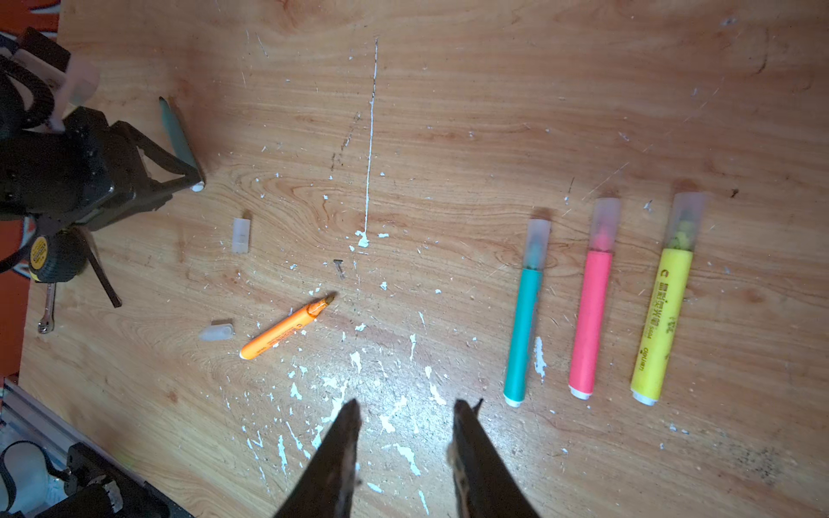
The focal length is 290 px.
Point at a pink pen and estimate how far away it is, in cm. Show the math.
Position in the image: (609, 206)
Endpoints: (578, 397), (609, 197)
Size in the image = sqrt((609 - 578)^2 + (397 - 197)^2) = 202 px
Actual size ≈ 13.3 cm
Distance = focal length * actual size / size in the image = 290 * 13.3 / 202 = 19.1 cm
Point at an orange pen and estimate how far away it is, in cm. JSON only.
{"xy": [303, 317], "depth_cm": 27.9}
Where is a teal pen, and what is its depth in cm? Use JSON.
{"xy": [539, 225], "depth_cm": 22.1}
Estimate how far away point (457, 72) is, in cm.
24.6
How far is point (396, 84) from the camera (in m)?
0.264
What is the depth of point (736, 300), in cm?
18.8
